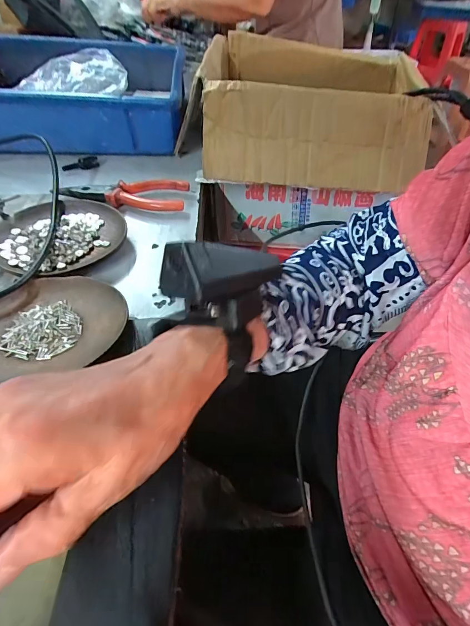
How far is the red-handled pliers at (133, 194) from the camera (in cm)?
39.7
